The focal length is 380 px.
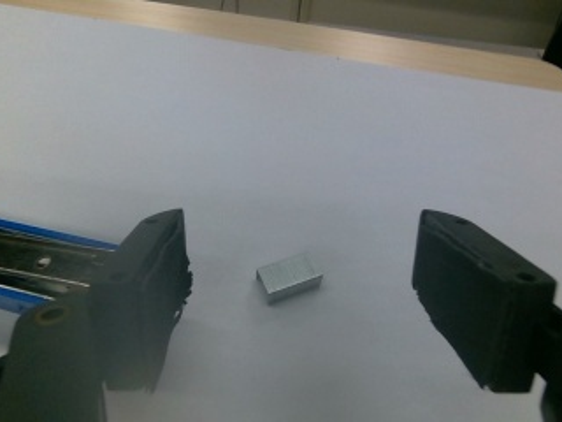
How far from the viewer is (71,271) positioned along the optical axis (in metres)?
0.105

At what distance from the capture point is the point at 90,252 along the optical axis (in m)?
0.117

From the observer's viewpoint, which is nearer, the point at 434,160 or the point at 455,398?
the point at 455,398

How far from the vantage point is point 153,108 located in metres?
0.228

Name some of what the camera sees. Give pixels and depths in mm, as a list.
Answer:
- staple block [290, 275]: 152 mm

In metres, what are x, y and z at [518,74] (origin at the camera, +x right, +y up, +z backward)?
(0.203, 0.116, -0.332)

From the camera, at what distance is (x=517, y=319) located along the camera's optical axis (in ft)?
0.226

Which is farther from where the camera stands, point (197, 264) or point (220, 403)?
point (197, 264)

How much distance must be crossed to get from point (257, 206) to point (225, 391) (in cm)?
8.4

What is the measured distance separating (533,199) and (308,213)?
0.119 m

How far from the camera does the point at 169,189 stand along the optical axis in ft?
0.608

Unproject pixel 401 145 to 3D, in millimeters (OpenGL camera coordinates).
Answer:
(69, 38, -222)

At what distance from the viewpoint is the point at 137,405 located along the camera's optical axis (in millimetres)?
122

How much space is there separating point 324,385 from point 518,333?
0.078 meters

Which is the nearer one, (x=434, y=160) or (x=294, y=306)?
(x=294, y=306)

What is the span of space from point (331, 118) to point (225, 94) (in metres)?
0.069

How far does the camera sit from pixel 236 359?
0.135 metres

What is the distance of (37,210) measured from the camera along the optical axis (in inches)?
6.71
